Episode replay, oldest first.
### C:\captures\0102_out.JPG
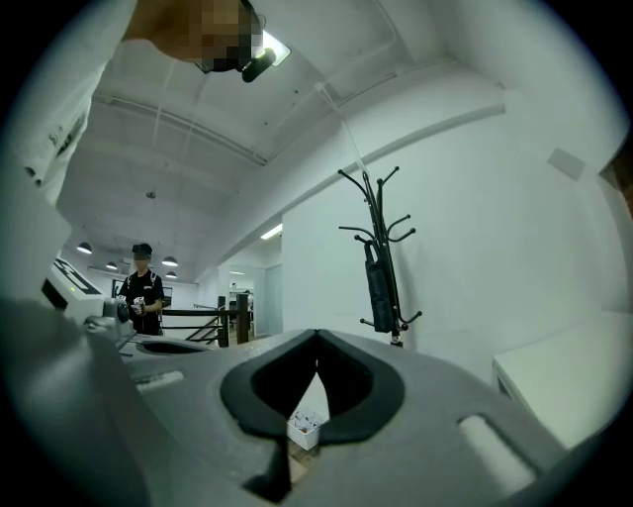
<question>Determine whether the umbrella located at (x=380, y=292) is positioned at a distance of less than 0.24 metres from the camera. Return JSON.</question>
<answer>{"value": false}</answer>
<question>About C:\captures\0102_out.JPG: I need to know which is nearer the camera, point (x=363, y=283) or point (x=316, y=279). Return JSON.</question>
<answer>{"value": "point (x=363, y=283)"}</answer>
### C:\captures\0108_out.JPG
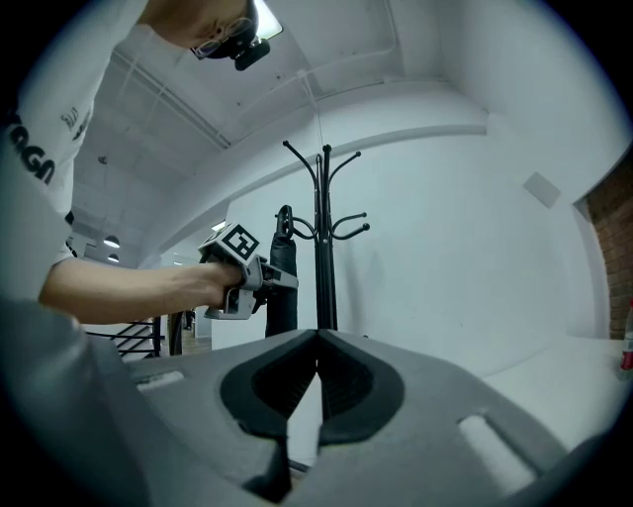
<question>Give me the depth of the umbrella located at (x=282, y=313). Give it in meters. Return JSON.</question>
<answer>{"value_m": 0.31}</answer>
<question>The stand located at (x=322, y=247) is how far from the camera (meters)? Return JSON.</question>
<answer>{"value_m": 0.43}</answer>
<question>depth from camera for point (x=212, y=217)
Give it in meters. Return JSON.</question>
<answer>{"value_m": 1.76}</answer>
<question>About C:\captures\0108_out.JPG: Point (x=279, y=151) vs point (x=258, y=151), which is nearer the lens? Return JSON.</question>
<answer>{"value": "point (x=279, y=151)"}</answer>
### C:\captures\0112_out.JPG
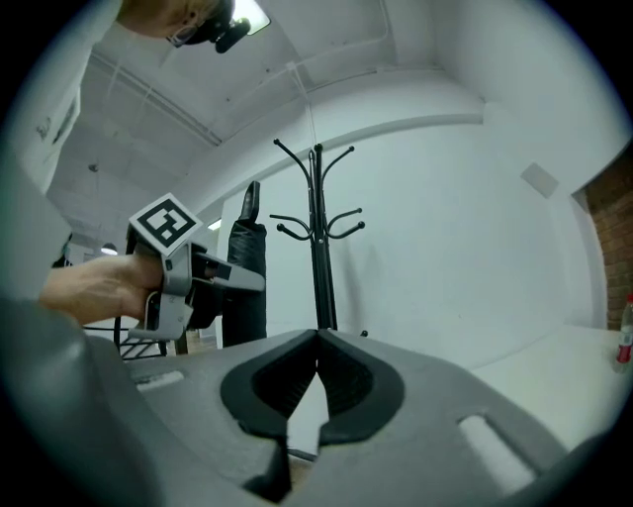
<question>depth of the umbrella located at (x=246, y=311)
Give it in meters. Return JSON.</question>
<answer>{"value_m": 0.20}</answer>
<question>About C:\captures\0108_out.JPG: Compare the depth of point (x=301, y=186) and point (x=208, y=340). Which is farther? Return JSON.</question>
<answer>{"value": "point (x=208, y=340)"}</answer>
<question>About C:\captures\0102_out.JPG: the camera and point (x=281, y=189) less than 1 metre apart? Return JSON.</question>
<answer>{"value": false}</answer>
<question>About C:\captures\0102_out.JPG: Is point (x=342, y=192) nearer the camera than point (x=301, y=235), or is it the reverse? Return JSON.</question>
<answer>{"value": "point (x=342, y=192)"}</answer>
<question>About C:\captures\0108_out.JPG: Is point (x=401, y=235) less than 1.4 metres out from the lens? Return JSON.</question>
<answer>{"value": true}</answer>
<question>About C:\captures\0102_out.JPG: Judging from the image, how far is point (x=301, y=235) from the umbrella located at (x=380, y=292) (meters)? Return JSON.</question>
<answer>{"value_m": 1.11}</answer>
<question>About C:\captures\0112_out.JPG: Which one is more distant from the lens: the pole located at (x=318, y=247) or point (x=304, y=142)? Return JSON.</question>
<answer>{"value": "point (x=304, y=142)"}</answer>
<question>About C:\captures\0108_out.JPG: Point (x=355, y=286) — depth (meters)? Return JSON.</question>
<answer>{"value_m": 0.68}</answer>
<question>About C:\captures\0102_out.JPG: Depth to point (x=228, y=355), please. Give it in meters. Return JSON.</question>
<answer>{"value_m": 0.07}</answer>
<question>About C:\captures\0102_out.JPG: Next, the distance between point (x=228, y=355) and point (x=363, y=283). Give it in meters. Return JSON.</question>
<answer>{"value_m": 0.97}</answer>
